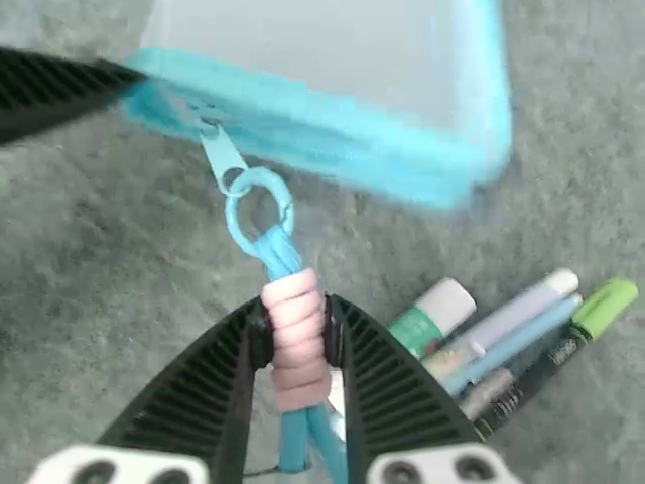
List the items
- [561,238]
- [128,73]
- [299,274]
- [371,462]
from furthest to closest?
[561,238] → [128,73] → [299,274] → [371,462]

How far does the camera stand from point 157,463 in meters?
0.072

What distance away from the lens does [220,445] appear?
81 mm

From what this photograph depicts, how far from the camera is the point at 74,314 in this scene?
8.42 inches

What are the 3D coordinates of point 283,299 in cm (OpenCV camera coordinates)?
(-1.4, 1.6, 12.8)

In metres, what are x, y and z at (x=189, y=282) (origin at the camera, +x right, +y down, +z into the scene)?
(-0.069, 0.020, 0.220)

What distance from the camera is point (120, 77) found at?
15.6cm

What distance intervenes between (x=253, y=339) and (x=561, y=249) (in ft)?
0.645

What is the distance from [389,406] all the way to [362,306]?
0.139m

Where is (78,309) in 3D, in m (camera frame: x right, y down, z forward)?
(-0.119, 0.031, 0.214)

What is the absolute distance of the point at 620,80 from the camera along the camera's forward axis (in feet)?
0.874

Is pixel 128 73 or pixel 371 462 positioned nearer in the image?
pixel 371 462

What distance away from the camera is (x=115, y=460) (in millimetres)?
71

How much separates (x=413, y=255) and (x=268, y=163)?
0.287ft

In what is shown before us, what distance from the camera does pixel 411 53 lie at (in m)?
0.241

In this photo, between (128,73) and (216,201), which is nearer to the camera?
(128,73)

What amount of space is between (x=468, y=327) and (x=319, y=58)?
0.522ft

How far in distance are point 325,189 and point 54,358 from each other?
150 mm

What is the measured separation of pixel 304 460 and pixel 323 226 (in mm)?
128

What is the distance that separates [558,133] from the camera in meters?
0.257

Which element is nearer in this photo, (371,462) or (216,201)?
(371,462)

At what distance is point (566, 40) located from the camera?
264 millimetres

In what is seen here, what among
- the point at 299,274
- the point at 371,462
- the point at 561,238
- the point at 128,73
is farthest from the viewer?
the point at 561,238
